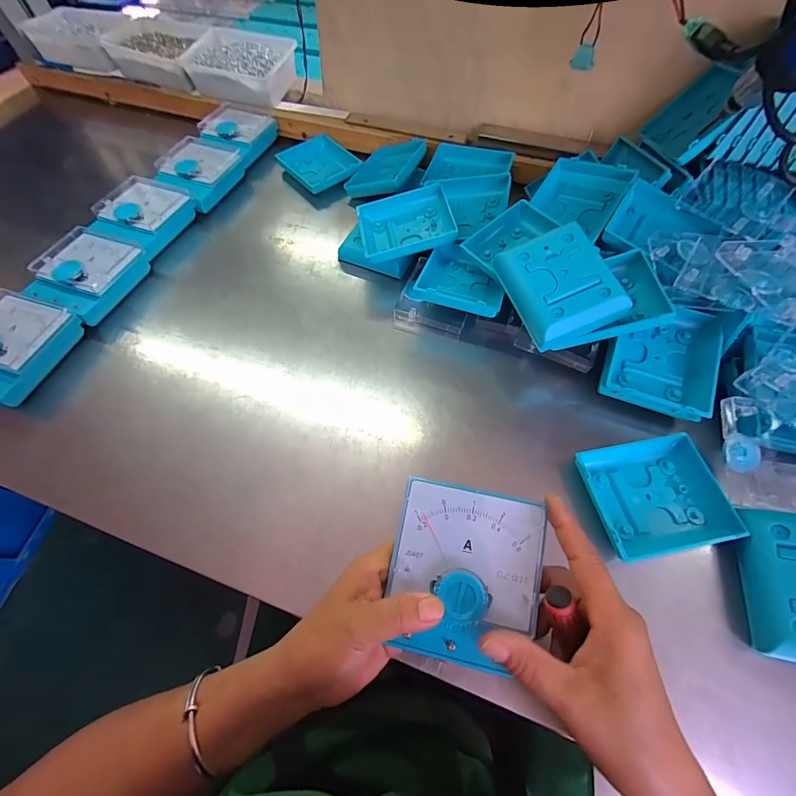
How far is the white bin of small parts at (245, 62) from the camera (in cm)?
64.7
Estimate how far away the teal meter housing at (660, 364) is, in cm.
38.0
